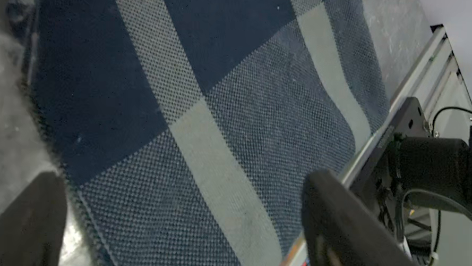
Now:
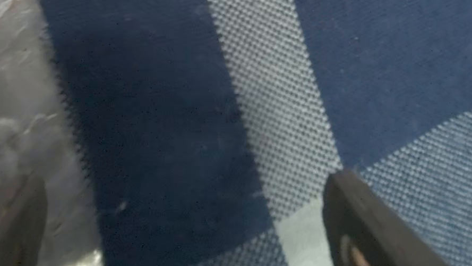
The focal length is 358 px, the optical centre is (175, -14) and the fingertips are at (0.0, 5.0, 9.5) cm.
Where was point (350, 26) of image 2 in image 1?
[194, 10]
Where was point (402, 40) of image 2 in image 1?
[220, 15]
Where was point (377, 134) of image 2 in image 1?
[214, 68]
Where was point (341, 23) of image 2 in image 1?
[189, 9]
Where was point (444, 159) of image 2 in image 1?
[248, 77]
